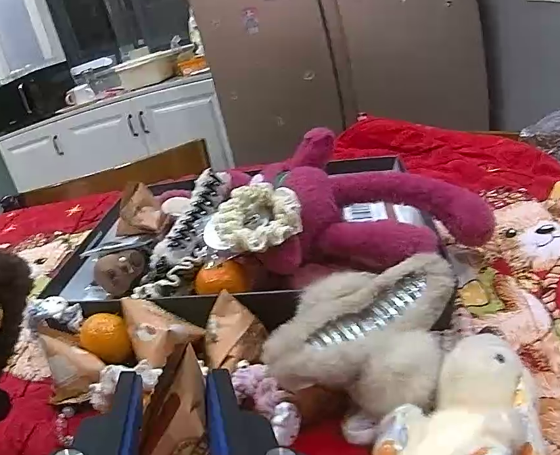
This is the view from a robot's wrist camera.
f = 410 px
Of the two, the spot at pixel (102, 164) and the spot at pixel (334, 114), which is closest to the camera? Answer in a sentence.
Depth-wise, of the spot at pixel (102, 164) and the spot at pixel (334, 114), the nearer is the spot at pixel (334, 114).
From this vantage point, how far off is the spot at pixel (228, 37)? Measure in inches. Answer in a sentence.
In camera coordinates, the spot at pixel (228, 37) has a depth of 45.6 inches.
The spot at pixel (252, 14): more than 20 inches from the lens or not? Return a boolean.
True
